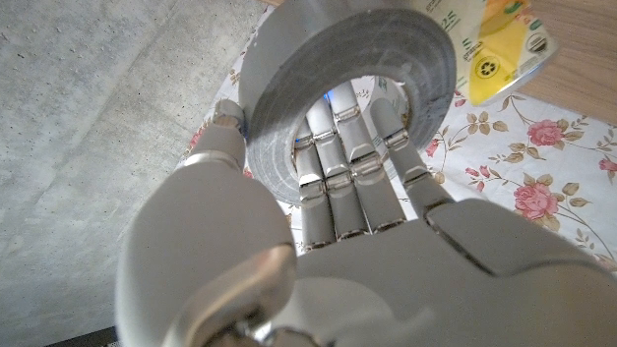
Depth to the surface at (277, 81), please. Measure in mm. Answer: 91
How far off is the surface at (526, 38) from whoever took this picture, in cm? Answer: 16
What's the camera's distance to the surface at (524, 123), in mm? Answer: 426
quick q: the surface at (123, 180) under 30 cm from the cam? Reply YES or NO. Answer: NO
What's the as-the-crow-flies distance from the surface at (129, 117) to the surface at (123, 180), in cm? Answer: 23
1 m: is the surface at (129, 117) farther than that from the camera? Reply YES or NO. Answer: NO
